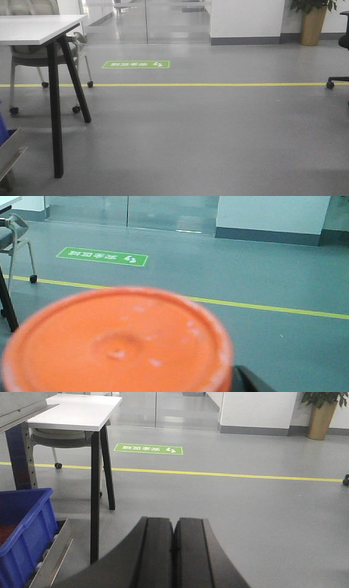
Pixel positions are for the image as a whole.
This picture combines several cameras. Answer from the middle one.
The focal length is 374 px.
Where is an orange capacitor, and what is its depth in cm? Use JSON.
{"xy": [116, 349], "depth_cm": 7.7}
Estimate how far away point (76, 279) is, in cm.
280.6
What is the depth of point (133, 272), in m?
2.940
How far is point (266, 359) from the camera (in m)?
1.927
